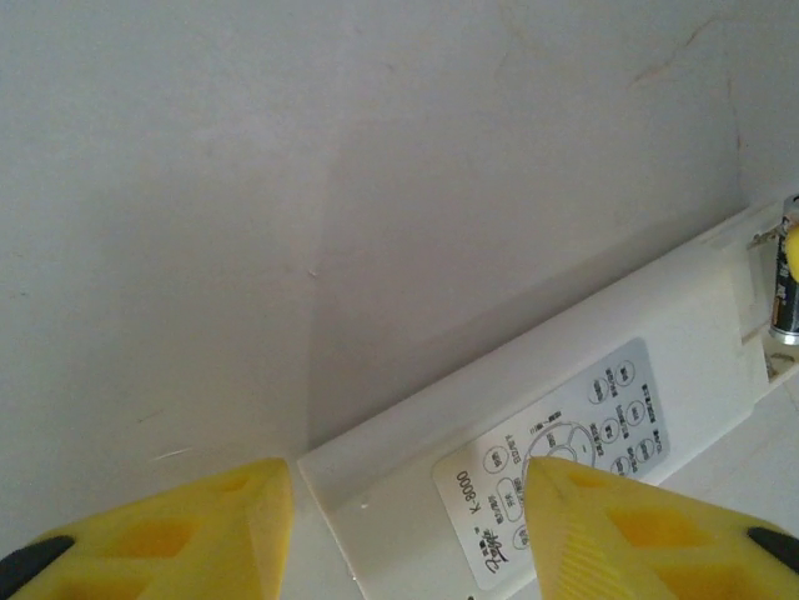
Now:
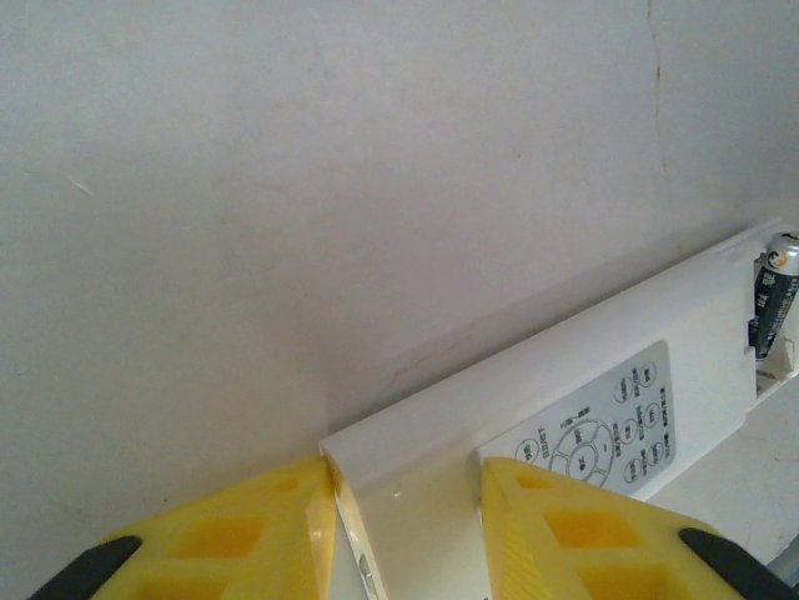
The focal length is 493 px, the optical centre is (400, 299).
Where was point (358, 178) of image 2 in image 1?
[501, 255]
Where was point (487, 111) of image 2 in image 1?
[598, 193]
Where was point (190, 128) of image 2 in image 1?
[387, 229]
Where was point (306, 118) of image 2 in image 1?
[465, 213]
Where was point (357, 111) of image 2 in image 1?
[501, 204]
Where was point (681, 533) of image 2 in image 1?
on the gripper
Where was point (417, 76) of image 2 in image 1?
[545, 172]
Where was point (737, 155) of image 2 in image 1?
out of view
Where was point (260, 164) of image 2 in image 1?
[433, 251]
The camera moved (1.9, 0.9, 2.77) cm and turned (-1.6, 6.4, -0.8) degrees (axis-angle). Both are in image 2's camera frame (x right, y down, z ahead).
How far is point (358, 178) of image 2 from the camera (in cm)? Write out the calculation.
Match in image 1: (501, 255)
Lens distortion: small
With the camera's turn undone = (501, 255) rotated by (1.6, -6.4, 0.8) degrees = (446, 243)
Parallax in x = 446 − 358 = 88 px
Pixels from centre = 446 − 400 = 46 px
Depth = (focal length × move right − pixels from centre × move ahead) / parallax = (493 × 1.9 − 46 × 2.77) / 88 = (936.7 − 127.42) / 88 = 809.28 / 88 = 9.2 cm
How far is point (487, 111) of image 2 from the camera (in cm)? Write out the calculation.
Match in image 1: (598, 193)
Lens distortion: small
With the camera's turn undone = (598, 193) rotated by (1.6, -6.4, 0.8) degrees = (539, 185)
Parallax in y = 185 − 111 = 74 px
Pixels from centre = 185 − 299 = -114 px
Depth = (focal length × move down − pixels from centre × move ahead) / parallax = (493 × 0.9 − (-114) × 2.77) / 74 = (443.7 − (-315.78)) / 74 = 759.48 / 74 = 10.3 cm
